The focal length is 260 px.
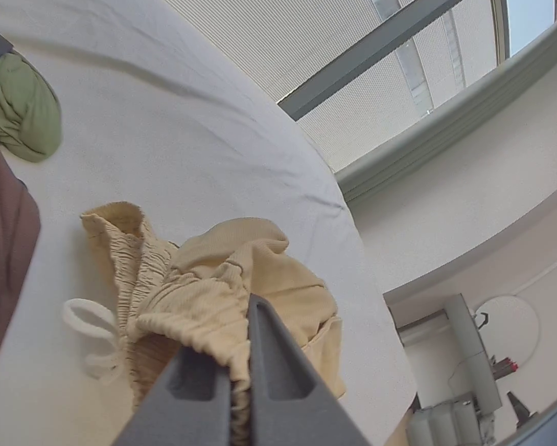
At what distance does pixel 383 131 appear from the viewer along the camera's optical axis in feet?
5.91

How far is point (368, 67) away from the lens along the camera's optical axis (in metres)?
1.28

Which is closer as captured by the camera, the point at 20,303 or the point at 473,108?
the point at 20,303

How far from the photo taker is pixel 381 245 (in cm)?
207.8

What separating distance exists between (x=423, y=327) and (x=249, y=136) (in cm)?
231.0

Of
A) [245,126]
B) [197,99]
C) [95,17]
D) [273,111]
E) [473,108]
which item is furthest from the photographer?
[473,108]

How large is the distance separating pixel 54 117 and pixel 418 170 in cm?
228.5

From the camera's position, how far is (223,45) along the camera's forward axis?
1.08 m

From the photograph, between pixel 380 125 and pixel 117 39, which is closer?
pixel 117 39

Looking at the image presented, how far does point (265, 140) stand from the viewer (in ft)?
2.79

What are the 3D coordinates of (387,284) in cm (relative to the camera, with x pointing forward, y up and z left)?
(201.5, -48.5, -82.5)

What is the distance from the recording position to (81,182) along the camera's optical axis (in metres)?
0.26

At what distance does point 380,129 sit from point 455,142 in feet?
2.27

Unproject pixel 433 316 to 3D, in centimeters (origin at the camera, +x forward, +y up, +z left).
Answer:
(218.9, -85.3, -134.1)

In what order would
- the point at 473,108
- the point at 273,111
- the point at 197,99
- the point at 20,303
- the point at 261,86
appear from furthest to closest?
the point at 473,108 → the point at 261,86 → the point at 273,111 → the point at 197,99 → the point at 20,303

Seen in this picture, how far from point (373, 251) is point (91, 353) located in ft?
6.90

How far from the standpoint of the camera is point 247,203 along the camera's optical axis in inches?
22.14

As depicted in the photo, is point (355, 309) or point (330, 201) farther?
point (330, 201)

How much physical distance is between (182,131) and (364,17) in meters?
1.30

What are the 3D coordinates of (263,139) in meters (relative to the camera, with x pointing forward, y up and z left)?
(0.838, 0.270, 0.046)

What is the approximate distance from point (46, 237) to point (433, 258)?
2.17 metres

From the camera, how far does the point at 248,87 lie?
1.03 meters

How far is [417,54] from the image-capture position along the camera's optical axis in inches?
51.65
